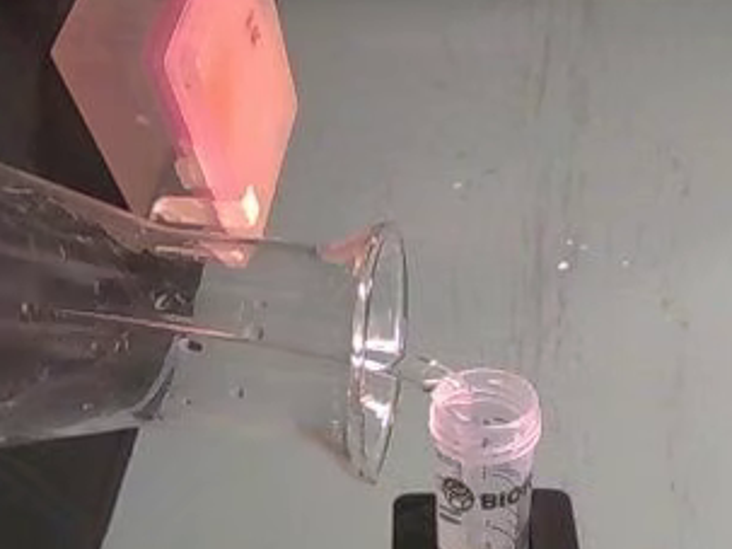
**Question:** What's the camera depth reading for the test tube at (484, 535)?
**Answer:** The camera is 15.1 cm from the test tube at (484, 535).

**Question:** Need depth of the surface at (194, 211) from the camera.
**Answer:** 39.8 cm or so.

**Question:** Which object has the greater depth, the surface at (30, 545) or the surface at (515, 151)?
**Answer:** The surface at (515, 151) is farther.

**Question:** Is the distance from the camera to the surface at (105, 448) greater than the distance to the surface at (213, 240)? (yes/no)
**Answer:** Yes

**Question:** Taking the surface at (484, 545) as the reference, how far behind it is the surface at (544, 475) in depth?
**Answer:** Estimated 61.7 cm.

